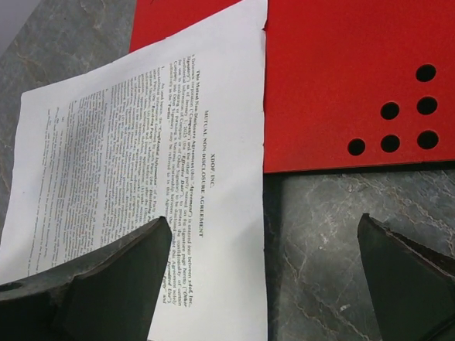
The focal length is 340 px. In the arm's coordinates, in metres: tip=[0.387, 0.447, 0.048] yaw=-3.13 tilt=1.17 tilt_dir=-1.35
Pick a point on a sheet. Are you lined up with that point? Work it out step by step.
Sheet: pixel (139, 134)
Spot straight below the gripper: (292, 231)
Offset right in the image ≈ -0.117 m
Offset up in the image ≈ 0.075 m
Image right, in the arm's axes = (cos(yaw), sin(yaw)) = (cos(-3.13), sin(-3.13)) = (-1.000, -0.012)
Image up, in the arm's axes = (-sin(yaw), cos(yaw)) = (0.012, -1.000)
Move = offset right × image right + offset up × image up = -0.117 × (-1.000, -0.012) + 0.075 × (0.012, -1.000) = (0.118, -0.074) m
Target = tip + move = (0.387, 0.447) + (0.118, -0.074) = (0.505, 0.373) m
Distance to move = √(0.118² + (-0.074)²) = 0.139 m
Lined up (within 0.02 m)? 0.139 ≥ 0.02, so no
